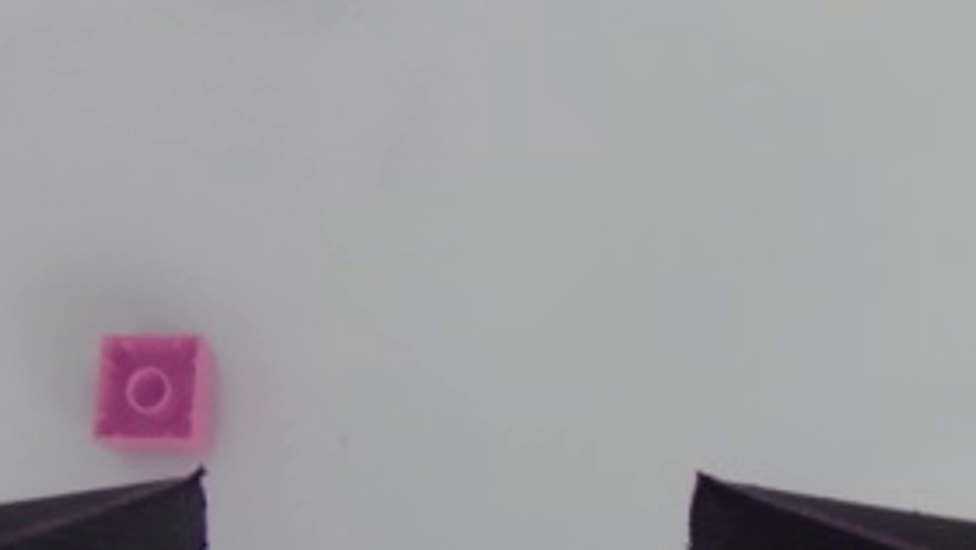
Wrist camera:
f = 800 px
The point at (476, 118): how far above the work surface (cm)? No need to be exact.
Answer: 0
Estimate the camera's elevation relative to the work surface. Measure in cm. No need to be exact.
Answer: 23
